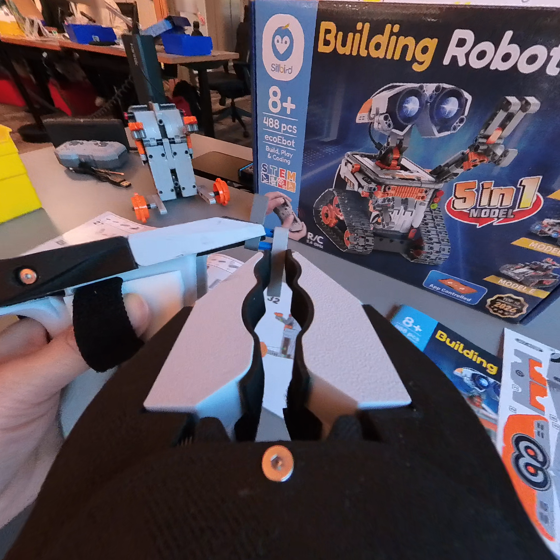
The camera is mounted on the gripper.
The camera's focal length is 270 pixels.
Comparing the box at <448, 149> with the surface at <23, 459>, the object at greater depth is the box at <448, 149>.
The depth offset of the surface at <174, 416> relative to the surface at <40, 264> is -4.1cm.
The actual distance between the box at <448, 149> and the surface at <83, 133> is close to 60.1cm.
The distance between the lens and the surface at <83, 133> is 50.0cm.
